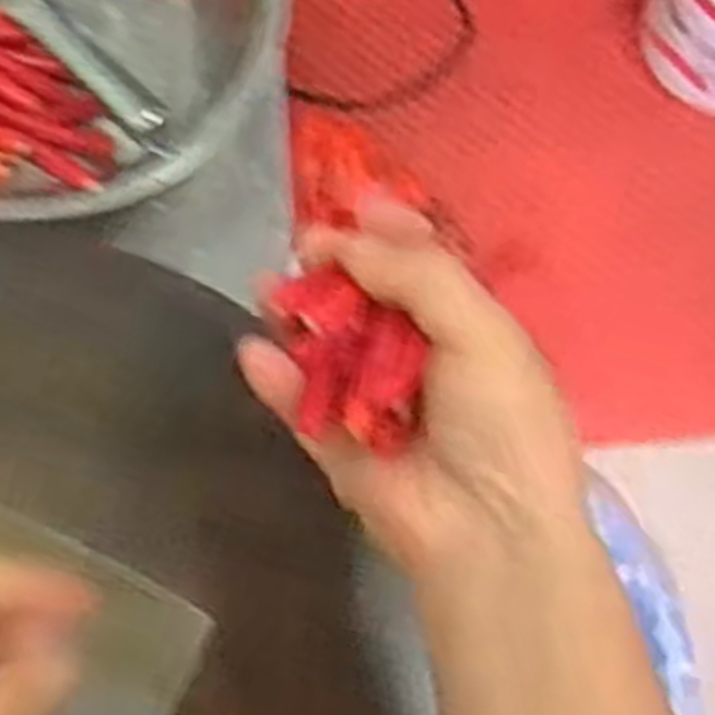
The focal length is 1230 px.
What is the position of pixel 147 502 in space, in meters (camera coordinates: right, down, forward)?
(-0.087, 0.060, 0.497)

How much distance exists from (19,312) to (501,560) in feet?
0.82

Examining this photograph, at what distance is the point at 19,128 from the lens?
1.864ft

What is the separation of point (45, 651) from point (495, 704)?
5.03 inches

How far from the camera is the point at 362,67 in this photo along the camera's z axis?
147.0cm

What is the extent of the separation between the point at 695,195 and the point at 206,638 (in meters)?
1.22

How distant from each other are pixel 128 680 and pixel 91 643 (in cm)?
2.2

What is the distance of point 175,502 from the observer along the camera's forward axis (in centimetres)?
49.7

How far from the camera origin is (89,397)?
505 millimetres

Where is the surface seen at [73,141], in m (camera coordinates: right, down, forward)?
(-0.134, -0.102, 0.574)

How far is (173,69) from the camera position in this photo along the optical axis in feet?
1.99

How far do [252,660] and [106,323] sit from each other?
0.15 m

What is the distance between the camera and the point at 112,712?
457 millimetres

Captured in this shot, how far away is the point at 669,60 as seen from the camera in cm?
153.2

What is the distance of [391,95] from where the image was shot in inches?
58.53

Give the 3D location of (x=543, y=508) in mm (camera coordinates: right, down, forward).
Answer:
(51, 43, 354)

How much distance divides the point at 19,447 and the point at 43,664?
0.17 meters

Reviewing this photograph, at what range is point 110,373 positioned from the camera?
1.666ft
